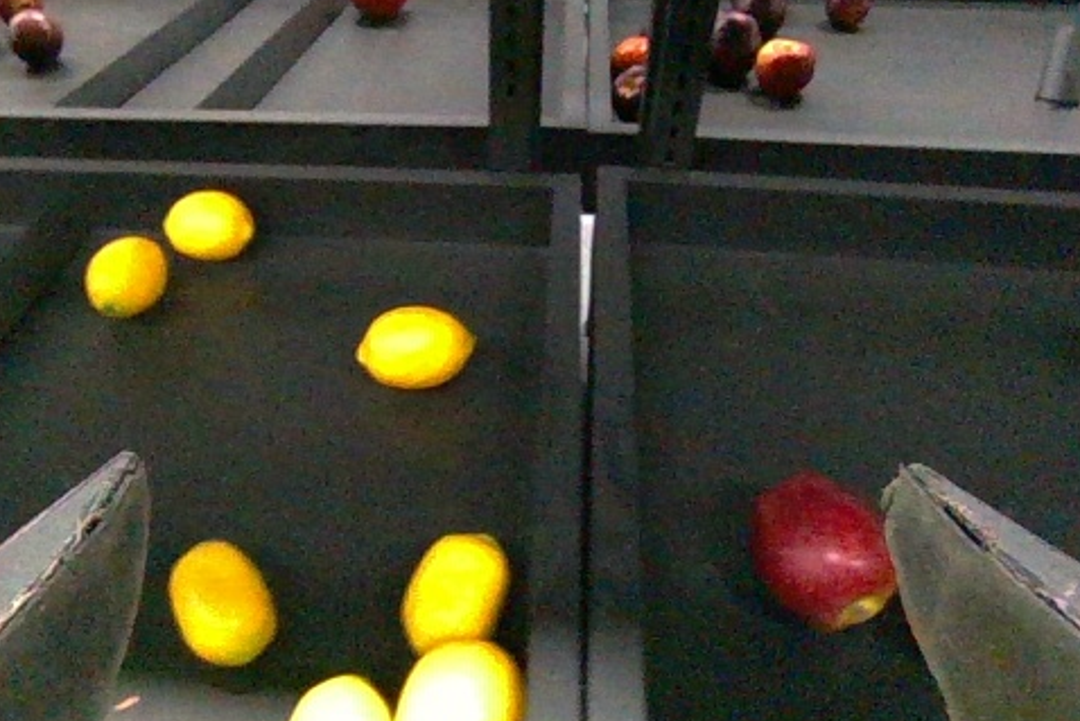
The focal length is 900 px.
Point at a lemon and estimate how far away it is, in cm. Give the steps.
Pixel: (224, 613)
Endpoints: (177, 618), (267, 588)
Size in the image = √((267 − 177)² + (618 − 588)²) = 95 px
Physical size ≈ 5.4 cm
Distance from the camera = focal length × physical size ÷ size in the image = 900 × 5.4 ÷ 95 = 51.2 cm
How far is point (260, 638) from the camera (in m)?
0.521
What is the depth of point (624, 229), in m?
0.791
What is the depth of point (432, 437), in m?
0.697
